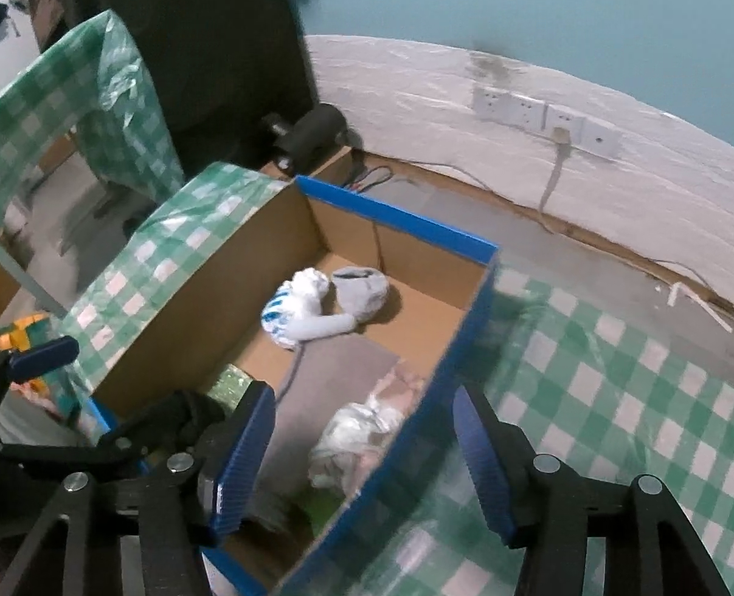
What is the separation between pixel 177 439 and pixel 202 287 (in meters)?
0.145

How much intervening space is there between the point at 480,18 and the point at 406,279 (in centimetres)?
61.2

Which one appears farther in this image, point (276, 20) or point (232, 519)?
point (276, 20)

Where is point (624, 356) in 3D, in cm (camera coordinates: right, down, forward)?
(25.9, 6.0, 31.0)

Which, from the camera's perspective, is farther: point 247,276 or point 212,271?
point 247,276

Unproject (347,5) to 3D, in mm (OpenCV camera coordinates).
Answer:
(-47, -718, 714)

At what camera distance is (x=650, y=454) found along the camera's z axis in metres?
0.265

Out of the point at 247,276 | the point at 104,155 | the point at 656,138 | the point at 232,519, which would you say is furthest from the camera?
the point at 104,155

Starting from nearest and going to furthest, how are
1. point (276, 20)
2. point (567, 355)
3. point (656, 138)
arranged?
point (567, 355) < point (656, 138) < point (276, 20)

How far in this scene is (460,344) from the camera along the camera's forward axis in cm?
28.0

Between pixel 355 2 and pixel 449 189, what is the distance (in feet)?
1.887

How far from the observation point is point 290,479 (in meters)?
0.257

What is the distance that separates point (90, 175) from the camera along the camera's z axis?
60.83 inches

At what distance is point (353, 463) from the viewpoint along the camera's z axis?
0.240 m

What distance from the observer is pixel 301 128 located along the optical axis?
0.929 m

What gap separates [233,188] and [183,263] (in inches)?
5.62

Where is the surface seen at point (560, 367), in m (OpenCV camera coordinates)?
(0.183, 0.066, 0.318)

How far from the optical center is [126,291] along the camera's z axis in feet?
1.572

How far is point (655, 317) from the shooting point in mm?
708

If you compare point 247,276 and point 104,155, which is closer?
point 247,276

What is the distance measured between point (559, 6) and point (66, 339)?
83.5 cm

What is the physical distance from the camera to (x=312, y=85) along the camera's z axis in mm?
996
